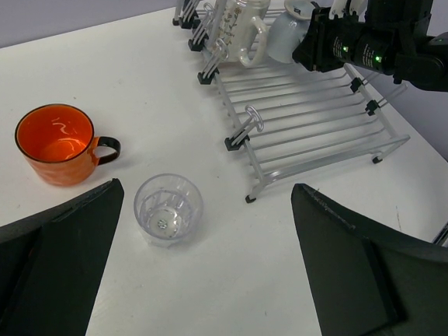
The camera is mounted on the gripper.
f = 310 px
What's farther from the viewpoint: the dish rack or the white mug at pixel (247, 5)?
the dish rack
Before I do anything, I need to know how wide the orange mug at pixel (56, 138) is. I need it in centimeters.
about 8.7 cm
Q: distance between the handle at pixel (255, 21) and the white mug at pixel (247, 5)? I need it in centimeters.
about 2.8 cm
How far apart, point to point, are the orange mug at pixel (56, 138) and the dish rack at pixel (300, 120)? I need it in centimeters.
about 43.9 cm
